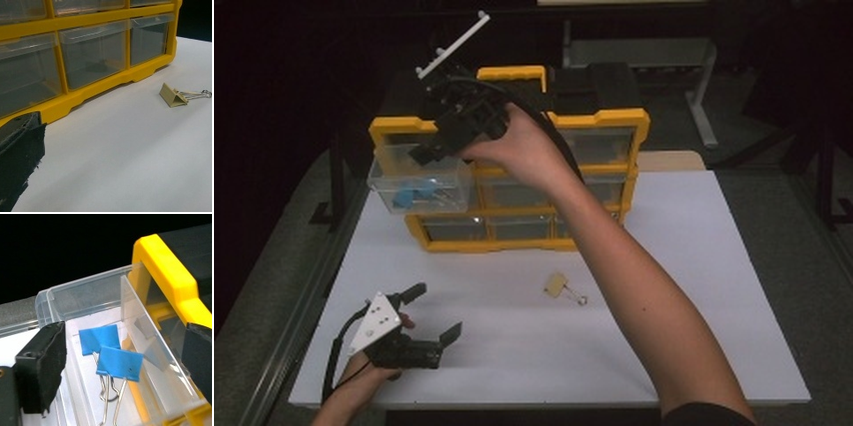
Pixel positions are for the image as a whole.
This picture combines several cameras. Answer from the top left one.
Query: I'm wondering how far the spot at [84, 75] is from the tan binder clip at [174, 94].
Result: approximately 0.13 m
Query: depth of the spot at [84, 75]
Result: approximately 0.28 m
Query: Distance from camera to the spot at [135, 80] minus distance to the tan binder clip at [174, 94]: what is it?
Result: approximately 0.07 m
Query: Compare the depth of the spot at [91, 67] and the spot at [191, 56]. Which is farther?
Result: the spot at [191, 56]
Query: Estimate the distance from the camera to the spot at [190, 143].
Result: approximately 0.21 m
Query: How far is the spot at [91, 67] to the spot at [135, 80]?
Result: approximately 0.10 m
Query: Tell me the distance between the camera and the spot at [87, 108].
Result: approximately 0.28 m
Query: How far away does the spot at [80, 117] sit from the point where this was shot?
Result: approximately 0.26 m
